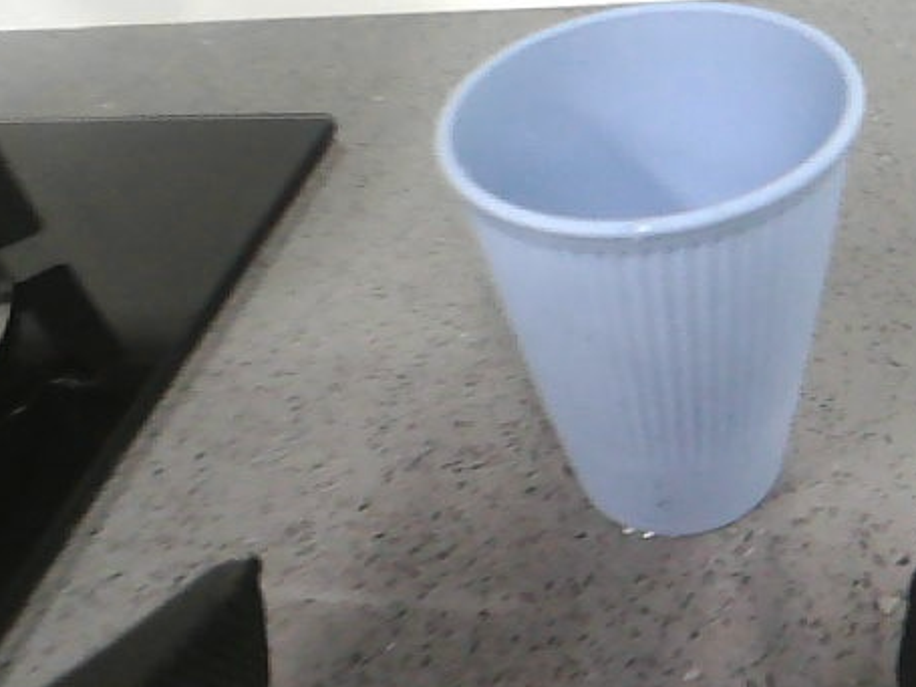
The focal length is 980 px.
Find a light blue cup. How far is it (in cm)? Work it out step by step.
Position in the image: (641, 156)
Edge pixels: (574, 467), (675, 4)
Span in pixels = √((675 - 574)² + (467 - 4)²) = 474 px
Real span ≈ 10.8 cm
Depth = focal length · real span / span in pixels = 980 · 10.8 / 474 = 22.3 cm
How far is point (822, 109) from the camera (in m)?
0.195
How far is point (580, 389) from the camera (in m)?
0.203
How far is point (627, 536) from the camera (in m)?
0.249
